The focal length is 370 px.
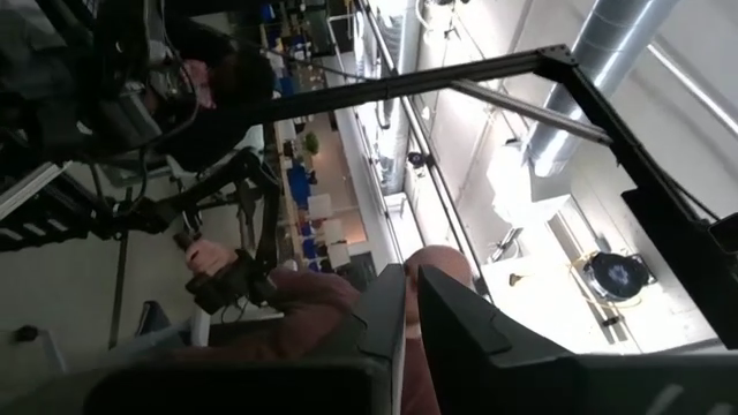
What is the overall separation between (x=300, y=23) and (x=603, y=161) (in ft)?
14.464

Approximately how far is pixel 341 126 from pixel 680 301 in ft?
15.103

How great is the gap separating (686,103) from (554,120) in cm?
187.1

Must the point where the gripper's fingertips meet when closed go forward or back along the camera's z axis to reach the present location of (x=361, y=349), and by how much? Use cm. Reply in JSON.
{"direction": "back", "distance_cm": 5.0}

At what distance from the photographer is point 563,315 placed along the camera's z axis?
2727 mm

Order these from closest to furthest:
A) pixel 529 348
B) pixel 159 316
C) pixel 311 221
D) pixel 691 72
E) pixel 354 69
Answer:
pixel 529 348 < pixel 159 316 < pixel 691 72 < pixel 311 221 < pixel 354 69

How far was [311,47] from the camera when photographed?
17.468 ft

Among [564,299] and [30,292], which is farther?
[564,299]

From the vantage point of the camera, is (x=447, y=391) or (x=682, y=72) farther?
(x=682, y=72)

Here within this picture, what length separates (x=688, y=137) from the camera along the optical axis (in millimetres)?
1950

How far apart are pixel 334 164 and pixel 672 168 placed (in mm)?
4123

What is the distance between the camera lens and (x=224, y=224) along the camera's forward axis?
146.85 inches

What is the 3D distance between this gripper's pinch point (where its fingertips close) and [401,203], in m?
5.509

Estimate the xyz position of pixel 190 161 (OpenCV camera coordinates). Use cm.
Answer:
(-78.5, -21.5, 161.2)

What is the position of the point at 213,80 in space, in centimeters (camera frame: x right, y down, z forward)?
(-68.1, -56.6, 159.9)

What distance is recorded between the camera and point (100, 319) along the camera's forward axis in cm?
206.0

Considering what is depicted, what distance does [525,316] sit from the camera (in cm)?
272.0

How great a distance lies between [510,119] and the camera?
3515 millimetres

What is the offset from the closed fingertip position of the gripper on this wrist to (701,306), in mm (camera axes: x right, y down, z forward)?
(452, 113, 408)

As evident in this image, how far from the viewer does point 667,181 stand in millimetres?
568

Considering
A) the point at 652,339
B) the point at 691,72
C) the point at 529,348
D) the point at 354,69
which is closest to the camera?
the point at 529,348

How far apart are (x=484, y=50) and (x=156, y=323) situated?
3.598 m

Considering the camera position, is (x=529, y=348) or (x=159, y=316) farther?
(x=159, y=316)

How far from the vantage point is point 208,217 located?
3.697 metres

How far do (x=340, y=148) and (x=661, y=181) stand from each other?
5202 millimetres

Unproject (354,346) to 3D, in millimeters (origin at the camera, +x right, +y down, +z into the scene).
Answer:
(-3, 22, 61)

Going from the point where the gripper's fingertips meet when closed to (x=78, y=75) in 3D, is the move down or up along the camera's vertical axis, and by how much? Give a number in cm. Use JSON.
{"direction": "up", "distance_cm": 17.1}
